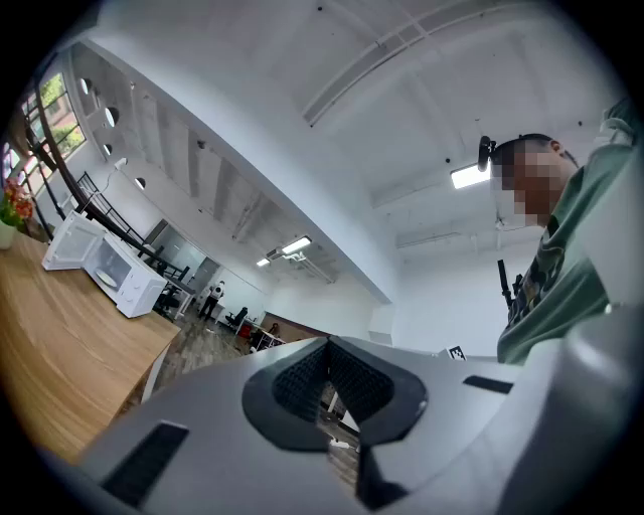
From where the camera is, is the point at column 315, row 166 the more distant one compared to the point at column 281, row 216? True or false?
False.
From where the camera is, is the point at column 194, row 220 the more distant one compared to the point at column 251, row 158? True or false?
True.
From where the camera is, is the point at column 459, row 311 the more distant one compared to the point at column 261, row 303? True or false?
False.
